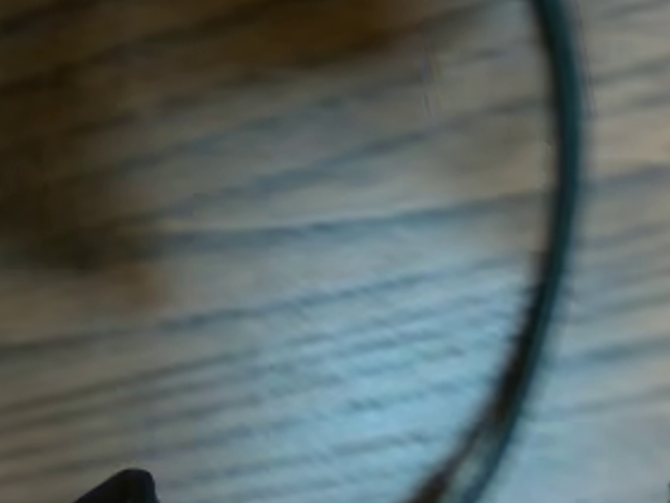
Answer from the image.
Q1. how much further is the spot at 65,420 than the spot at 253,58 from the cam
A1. 1.0 inches.

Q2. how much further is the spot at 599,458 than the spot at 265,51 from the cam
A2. 1.3 inches.

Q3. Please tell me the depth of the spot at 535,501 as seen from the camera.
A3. 5.4 inches.

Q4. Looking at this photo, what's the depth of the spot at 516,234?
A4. 4.5 inches.

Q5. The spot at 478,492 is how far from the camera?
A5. 5.3 inches.

